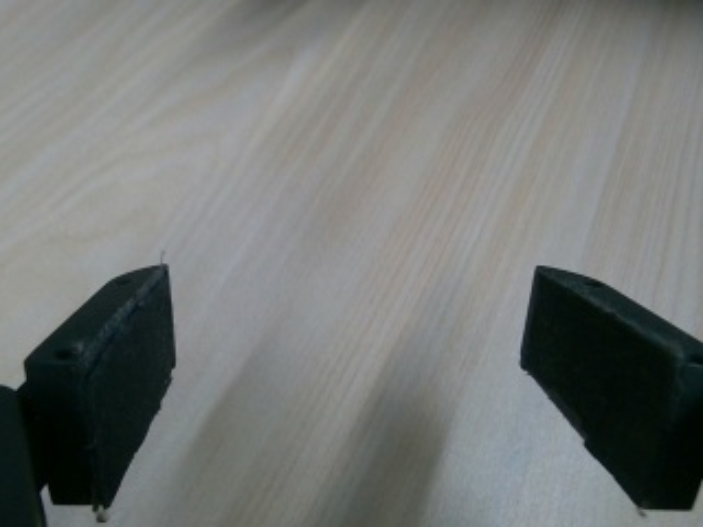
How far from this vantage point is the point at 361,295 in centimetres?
14.2

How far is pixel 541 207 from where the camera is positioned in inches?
6.54

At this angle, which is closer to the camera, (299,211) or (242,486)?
(242,486)

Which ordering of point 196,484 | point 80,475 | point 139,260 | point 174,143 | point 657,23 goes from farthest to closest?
point 657,23 → point 174,143 → point 139,260 → point 196,484 → point 80,475

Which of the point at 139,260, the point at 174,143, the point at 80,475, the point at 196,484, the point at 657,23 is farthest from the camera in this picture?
the point at 657,23

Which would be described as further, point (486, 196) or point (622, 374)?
point (486, 196)

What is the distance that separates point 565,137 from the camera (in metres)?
0.184

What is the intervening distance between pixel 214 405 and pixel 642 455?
0.303 feet

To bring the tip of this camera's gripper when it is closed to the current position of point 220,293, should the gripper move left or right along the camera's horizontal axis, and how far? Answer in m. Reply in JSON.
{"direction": "left", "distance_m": 0.037}

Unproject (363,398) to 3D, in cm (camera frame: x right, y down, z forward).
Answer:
(0.3, 3.6, 12.8)

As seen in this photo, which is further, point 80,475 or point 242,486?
point 242,486

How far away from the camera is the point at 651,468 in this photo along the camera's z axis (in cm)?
7.2

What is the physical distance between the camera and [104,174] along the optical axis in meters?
0.152

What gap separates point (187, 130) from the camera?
0.166 metres

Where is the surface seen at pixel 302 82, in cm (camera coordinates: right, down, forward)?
(-1.9, -7.0, 18.4)

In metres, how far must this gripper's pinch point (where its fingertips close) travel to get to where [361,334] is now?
0.026

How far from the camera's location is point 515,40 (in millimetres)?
211

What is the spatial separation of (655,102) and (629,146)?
0.030 m

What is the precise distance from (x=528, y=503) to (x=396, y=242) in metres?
0.079

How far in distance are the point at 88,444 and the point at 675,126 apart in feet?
0.725

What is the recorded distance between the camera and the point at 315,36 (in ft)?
0.654

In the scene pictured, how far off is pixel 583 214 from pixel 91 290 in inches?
6.25

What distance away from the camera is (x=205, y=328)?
0.430ft

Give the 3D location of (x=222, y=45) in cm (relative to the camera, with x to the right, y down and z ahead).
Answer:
(-5.3, -9.0, 19.1)

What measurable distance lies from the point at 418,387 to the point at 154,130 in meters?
0.124

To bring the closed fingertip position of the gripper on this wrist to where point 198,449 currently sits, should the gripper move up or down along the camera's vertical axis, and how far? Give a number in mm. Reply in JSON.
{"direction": "down", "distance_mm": 39}

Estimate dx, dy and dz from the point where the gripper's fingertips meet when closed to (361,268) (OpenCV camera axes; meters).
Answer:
(0.004, -0.006, 0.032)
